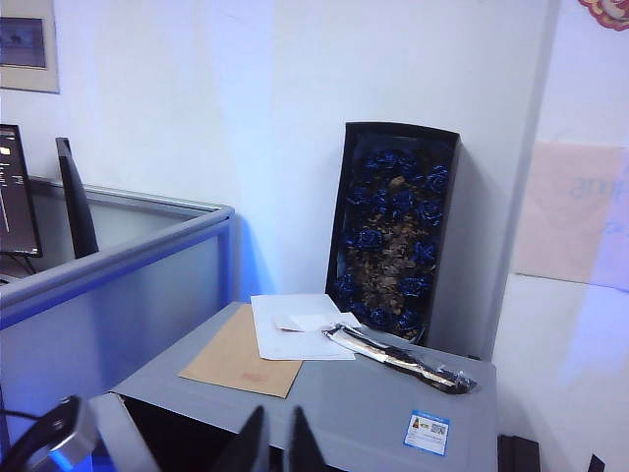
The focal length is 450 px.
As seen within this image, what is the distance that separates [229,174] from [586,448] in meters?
0.899

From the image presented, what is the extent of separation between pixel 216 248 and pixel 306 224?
21.5cm

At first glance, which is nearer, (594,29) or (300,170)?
(594,29)

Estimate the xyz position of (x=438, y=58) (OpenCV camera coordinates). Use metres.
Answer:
(0.227, -0.337, 0.859)

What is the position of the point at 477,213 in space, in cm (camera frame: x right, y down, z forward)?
(31.8, -4.2, 90.7)

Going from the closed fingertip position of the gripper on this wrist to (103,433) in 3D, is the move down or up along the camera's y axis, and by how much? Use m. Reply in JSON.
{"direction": "down", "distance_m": 0.112}

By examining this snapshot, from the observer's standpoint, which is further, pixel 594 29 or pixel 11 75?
pixel 11 75

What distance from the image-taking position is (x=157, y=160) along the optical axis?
44.64 inches

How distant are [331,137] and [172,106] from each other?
41.0 cm

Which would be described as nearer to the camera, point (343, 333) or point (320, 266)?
point (343, 333)

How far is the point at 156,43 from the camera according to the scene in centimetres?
105.5

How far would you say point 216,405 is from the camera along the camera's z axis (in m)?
0.529

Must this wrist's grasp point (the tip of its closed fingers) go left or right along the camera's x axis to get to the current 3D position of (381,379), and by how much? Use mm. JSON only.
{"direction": "right", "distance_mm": 93}

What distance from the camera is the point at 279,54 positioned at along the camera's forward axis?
96.1cm

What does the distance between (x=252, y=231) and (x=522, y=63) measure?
671 mm

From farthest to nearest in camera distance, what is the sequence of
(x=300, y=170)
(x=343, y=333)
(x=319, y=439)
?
1. (x=300, y=170)
2. (x=343, y=333)
3. (x=319, y=439)

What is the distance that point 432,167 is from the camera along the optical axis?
847 mm

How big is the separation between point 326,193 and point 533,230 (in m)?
0.444

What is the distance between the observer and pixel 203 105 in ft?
3.450

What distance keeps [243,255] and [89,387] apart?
471 mm

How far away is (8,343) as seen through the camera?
573mm

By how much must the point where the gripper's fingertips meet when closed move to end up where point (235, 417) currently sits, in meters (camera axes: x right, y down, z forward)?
(-0.088, 0.172, 0.418)

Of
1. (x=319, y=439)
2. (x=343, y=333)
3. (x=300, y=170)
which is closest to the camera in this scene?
(x=319, y=439)

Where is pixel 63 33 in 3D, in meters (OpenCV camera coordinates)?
(-0.654, -0.511, 1.141)

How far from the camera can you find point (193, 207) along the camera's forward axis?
1.079 metres

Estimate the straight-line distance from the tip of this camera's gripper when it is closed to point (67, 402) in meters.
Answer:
0.334

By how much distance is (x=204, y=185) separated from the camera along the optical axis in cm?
110.3
